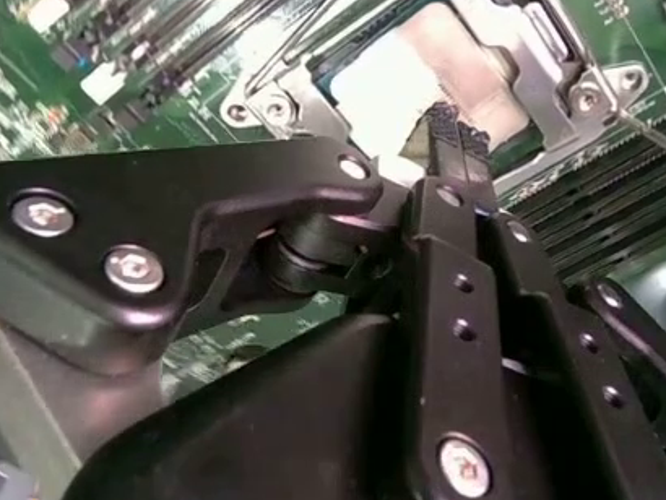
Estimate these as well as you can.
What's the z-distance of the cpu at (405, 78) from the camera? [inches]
6.5
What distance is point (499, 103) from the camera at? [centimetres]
16.5
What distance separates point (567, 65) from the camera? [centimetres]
16.1
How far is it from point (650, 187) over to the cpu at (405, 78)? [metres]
0.081
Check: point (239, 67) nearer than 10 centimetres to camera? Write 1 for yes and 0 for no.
0
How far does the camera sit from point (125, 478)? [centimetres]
5.8
